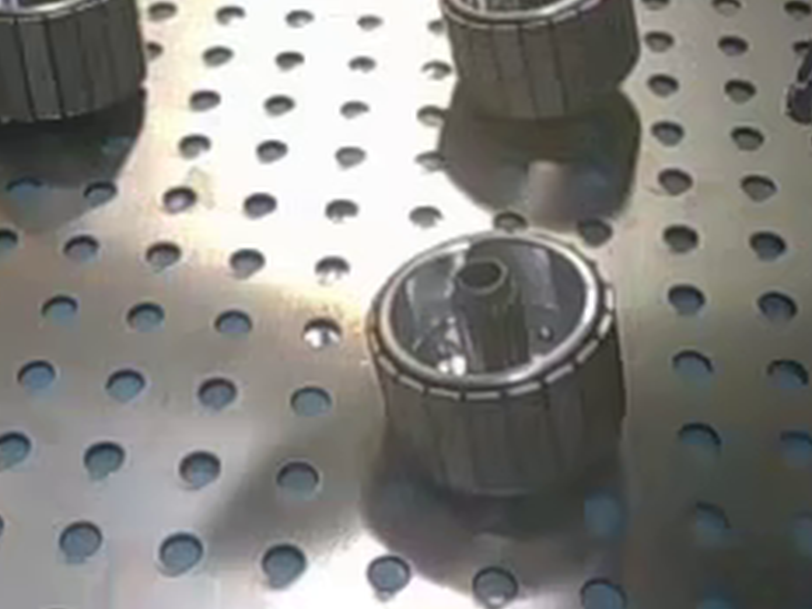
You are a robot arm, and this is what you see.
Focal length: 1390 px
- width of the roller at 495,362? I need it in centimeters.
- ~3.3 centimeters.
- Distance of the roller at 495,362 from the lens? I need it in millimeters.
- ~199 millimeters.
